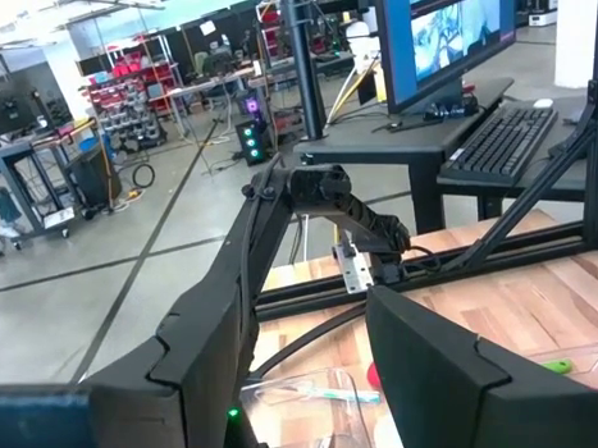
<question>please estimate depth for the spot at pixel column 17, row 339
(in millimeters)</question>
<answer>2460 millimeters or so.</answer>
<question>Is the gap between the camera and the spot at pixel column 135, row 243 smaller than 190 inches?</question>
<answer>Yes</answer>
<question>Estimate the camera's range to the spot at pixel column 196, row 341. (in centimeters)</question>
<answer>That's 7.1 centimeters.</answer>
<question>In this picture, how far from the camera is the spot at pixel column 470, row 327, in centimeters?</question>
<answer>66.4 centimeters or so.</answer>
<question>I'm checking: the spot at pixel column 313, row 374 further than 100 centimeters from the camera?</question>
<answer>No</answer>
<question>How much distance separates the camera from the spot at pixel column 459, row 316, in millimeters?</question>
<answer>The depth is 689 millimeters.</answer>
